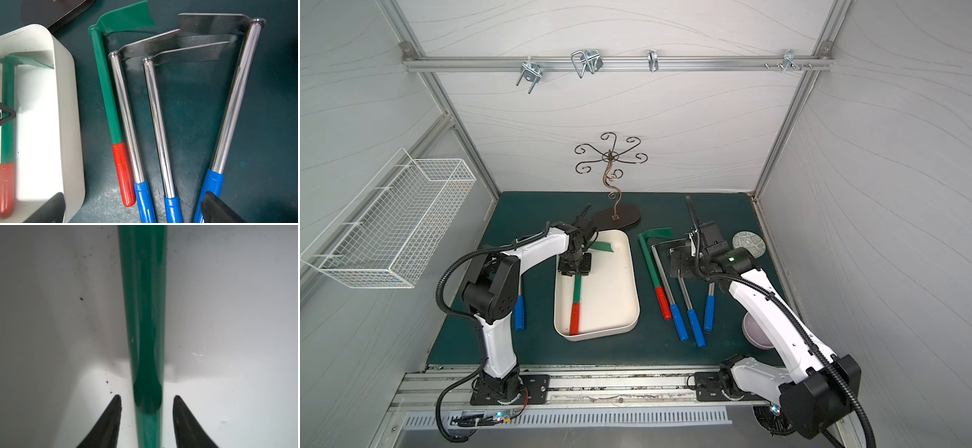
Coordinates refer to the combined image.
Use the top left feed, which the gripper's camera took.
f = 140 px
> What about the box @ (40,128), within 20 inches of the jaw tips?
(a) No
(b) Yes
b
